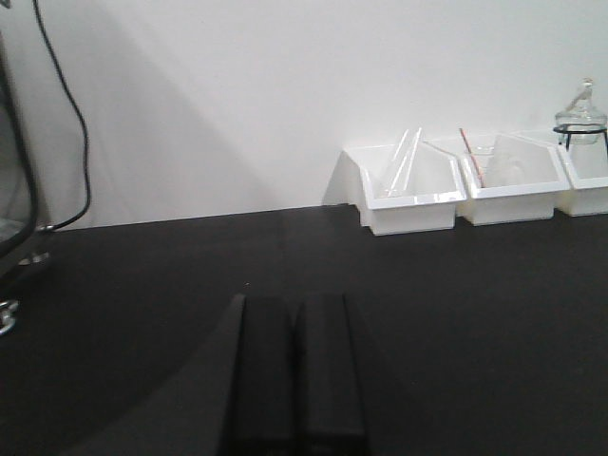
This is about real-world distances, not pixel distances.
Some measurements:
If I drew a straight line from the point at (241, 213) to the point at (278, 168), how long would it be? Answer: 11.7 centimeters.
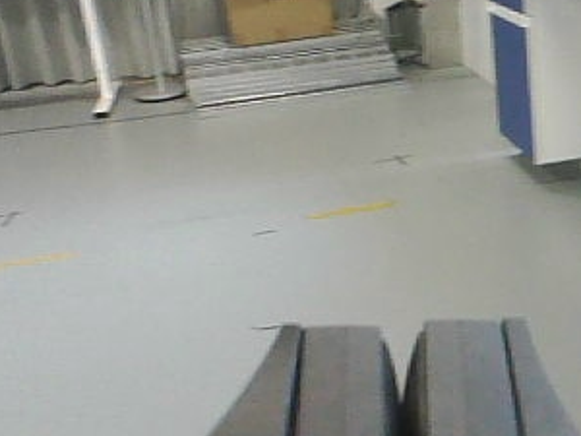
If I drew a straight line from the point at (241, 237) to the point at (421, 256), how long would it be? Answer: 58.4 centimeters.
